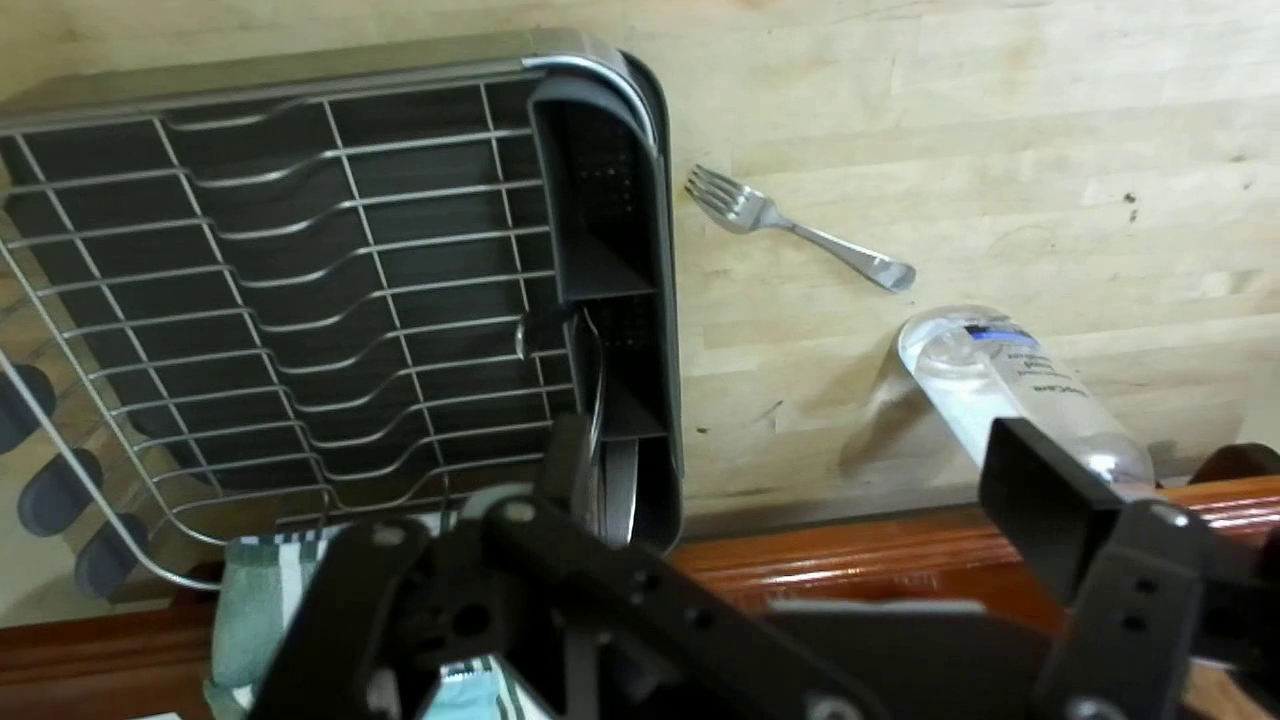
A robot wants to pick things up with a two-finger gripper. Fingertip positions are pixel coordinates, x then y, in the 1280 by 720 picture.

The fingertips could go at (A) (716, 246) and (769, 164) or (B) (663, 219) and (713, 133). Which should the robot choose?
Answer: A

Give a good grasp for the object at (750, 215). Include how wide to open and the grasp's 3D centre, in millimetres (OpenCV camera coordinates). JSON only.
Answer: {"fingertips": [[717, 235], [758, 171]], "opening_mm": 52, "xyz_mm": [65, -110, 507]}

